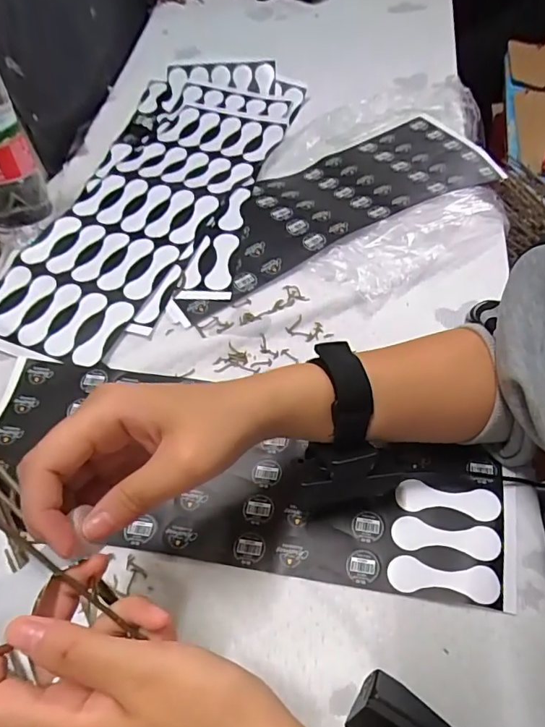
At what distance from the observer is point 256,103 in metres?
0.686

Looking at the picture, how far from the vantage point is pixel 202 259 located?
0.506 metres

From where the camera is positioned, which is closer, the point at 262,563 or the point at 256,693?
the point at 256,693

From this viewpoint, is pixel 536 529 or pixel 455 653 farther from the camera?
pixel 536 529

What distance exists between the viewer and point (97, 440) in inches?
8.87

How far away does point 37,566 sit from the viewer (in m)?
0.214

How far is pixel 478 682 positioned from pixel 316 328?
300 mm

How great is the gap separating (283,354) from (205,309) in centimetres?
8.8

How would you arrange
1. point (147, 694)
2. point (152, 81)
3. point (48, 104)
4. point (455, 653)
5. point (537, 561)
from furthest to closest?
1. point (152, 81)
2. point (48, 104)
3. point (537, 561)
4. point (455, 653)
5. point (147, 694)

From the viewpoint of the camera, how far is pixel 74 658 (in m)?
0.182

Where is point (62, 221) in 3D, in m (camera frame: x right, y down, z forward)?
(-0.208, -0.134, 0.548)

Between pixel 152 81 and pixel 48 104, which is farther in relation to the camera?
pixel 152 81

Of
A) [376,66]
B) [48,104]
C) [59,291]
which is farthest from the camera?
[376,66]

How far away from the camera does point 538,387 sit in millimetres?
276

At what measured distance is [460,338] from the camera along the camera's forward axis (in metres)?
0.326

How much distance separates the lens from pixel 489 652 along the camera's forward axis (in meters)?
0.272

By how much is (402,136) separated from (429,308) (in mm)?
281

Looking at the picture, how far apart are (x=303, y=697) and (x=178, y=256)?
399 mm

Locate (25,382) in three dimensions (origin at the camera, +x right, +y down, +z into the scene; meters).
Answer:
(-0.204, 0.021, 0.431)

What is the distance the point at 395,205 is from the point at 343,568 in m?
0.375

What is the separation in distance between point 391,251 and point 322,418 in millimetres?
253

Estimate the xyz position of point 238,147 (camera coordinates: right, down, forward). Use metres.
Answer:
(-0.035, -0.240, 0.629)

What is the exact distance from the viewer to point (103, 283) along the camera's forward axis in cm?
49.1
